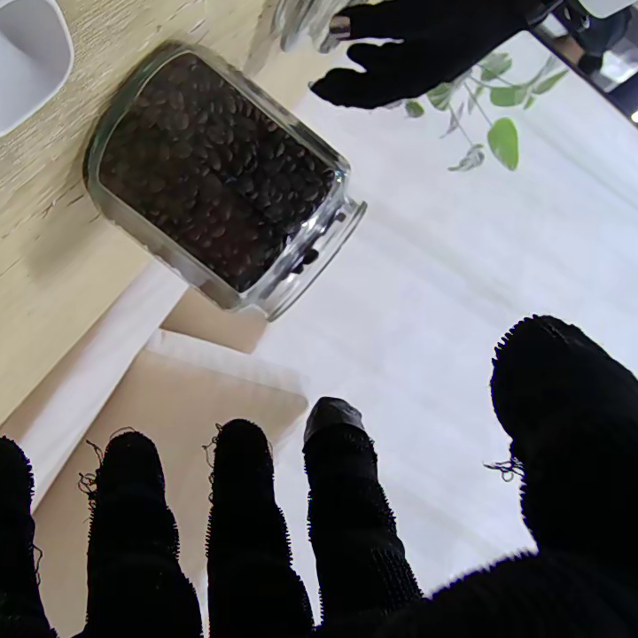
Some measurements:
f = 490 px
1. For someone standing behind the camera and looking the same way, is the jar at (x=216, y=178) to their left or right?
Left.
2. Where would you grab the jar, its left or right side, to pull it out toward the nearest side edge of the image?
Left.
